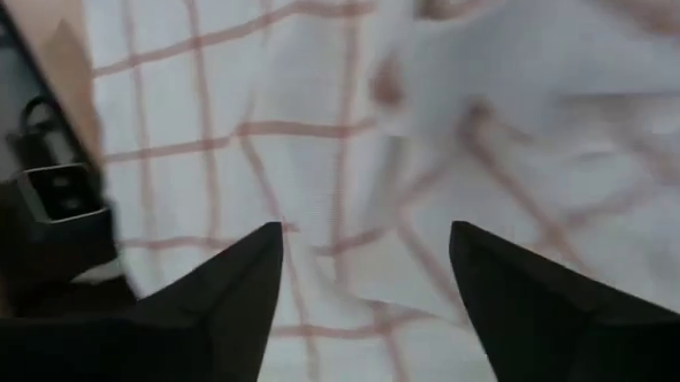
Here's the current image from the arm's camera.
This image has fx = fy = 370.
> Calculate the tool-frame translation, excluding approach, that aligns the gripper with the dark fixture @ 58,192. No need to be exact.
Left by 216 mm, then down by 50 mm.
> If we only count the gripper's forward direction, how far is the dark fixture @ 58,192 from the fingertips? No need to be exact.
153 mm.
